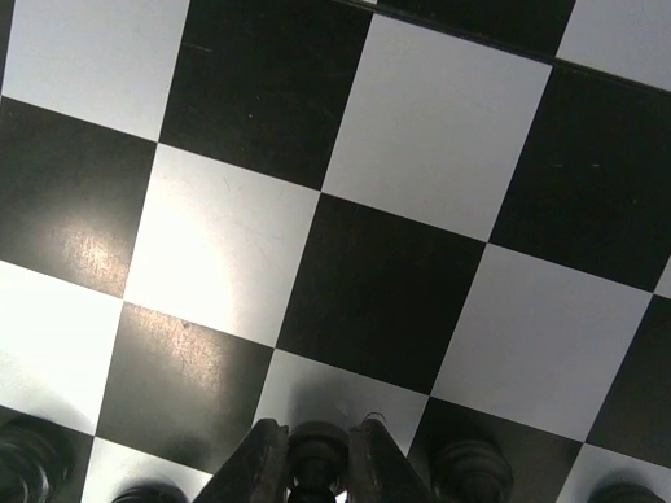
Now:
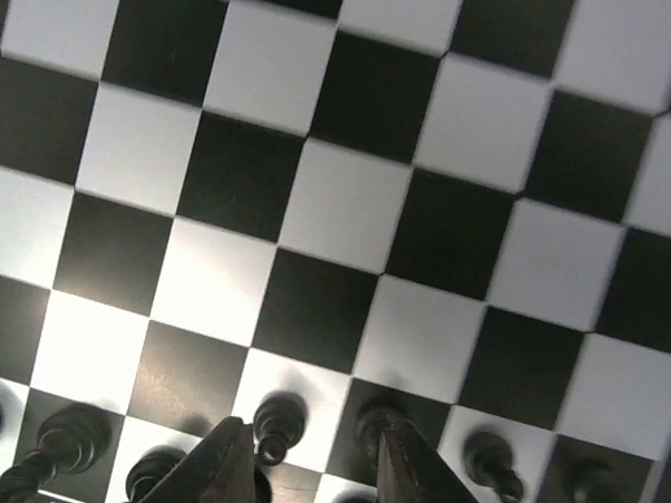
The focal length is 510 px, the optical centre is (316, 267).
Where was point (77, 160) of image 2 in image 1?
[1, 49]
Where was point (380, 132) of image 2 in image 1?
[501, 3]
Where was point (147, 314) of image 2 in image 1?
[119, 294]
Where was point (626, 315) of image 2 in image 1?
out of view
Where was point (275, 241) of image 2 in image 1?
[317, 187]
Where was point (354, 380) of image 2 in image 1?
[431, 402]
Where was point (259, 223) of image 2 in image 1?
[292, 157]
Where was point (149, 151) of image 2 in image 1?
[115, 33]
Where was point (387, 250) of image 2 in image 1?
[499, 206]
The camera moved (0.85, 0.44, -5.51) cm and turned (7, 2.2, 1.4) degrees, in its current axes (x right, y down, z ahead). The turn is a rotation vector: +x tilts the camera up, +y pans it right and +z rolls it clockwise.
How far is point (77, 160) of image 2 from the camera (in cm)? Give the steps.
Match in image 1: (1, 49)
Lens distortion: small
Corrected for the turn = (1, 49) rotated by (-7, -2.2, -1.4) degrees = (-17, 123)
Parallax in x = -17 - 77 = -94 px
Pixels from centre = -17 - 316 = -333 px
Depth = (focal length · move right - pixels from centre · move ahead) / parallax = (510 · 0.85 - (-333) · (-5.51)) / (-94) = (433.5 - 1834.83) / (-94) = -1401.33 / (-94) = 14.9 cm
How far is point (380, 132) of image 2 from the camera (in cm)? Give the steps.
Match in image 1: (501, 3)
Lens distortion: small
Corrected for the turn = (501, 3) rotated by (-7, -2.2, -1.4) degrees = (465, 76)
Parallax in x = 465 - 380 = 85 px
Pixels from centre = 465 - 316 = 149 px
Depth = (focal length · move right - pixels from centre · move ahead) / parallax = (510 · 0.85 - 149 · (-5.51)) / 85 = (433.5 - (-820.99)) / 85 = 1254.49 / 85 = 14.8 cm
